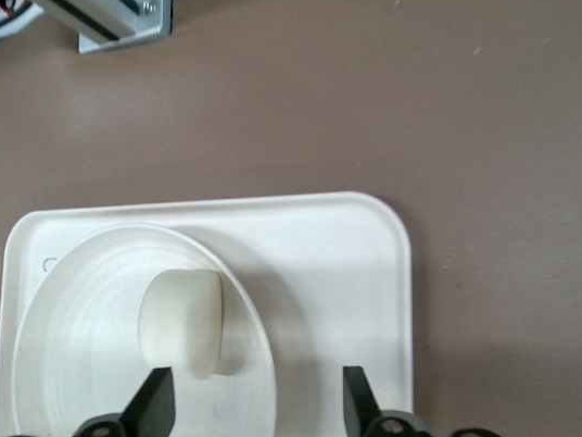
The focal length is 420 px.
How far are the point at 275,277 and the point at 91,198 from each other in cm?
16.3

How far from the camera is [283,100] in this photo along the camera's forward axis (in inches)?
10.66

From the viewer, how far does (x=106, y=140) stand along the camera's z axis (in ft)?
1.042

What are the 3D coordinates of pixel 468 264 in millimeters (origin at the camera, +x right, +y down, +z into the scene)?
(94, 24, 222)

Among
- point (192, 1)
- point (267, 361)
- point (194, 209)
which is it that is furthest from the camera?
point (192, 1)

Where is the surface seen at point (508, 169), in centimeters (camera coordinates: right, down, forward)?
(11.4, -2.6, 22.1)

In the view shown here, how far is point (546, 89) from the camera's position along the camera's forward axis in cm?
22.0

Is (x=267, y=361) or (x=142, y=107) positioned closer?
(x=267, y=361)

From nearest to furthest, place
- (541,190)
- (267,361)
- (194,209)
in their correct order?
(541,190) < (267,361) < (194,209)

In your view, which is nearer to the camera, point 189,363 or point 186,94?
point 189,363

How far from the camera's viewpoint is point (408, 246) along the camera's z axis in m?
0.226

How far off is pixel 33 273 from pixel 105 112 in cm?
13.8

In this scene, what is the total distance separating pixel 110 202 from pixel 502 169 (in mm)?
261

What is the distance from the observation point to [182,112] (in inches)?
11.69

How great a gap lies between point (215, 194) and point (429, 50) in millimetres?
156

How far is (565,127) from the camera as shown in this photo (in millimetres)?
214

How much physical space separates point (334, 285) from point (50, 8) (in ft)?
0.853

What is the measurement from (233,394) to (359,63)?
21.5cm

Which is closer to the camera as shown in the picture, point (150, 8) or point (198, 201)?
point (198, 201)

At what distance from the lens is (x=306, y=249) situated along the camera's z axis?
9.82 inches

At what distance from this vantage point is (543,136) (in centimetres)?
21.7

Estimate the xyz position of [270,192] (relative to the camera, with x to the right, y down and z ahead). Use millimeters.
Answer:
(-13, -16, 266)

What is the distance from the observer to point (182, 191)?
0.289 m
